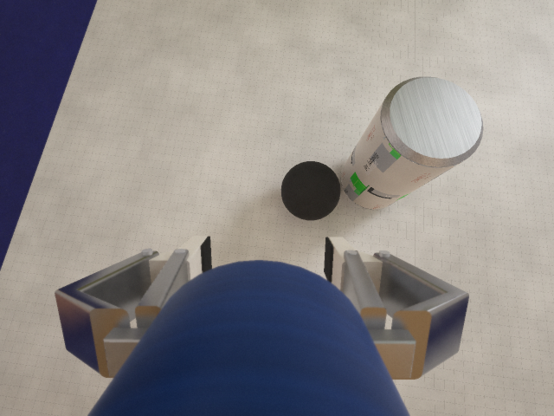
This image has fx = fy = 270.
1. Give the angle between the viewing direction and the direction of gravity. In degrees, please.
14°
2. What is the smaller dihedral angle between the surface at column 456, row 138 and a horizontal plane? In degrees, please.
0°
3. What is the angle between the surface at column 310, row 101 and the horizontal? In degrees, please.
0°
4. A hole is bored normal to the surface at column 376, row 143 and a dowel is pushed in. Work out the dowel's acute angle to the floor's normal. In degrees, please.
90°
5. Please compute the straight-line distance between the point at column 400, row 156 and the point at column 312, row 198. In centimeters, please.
8 cm
